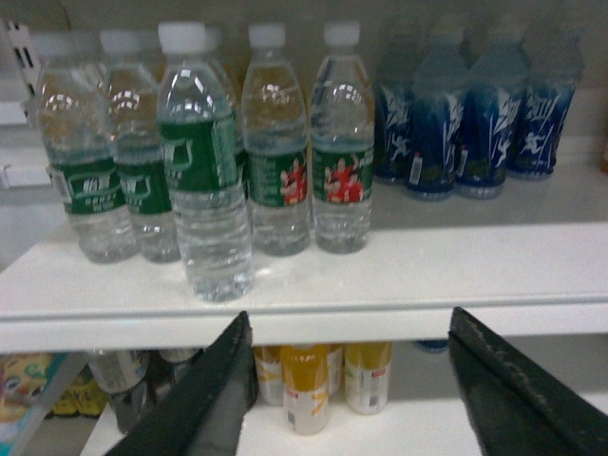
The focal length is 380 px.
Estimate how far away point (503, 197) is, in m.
0.538
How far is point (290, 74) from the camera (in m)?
0.352
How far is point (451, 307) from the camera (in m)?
0.347
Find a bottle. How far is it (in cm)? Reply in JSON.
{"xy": [195, 116], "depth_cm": 26.9}
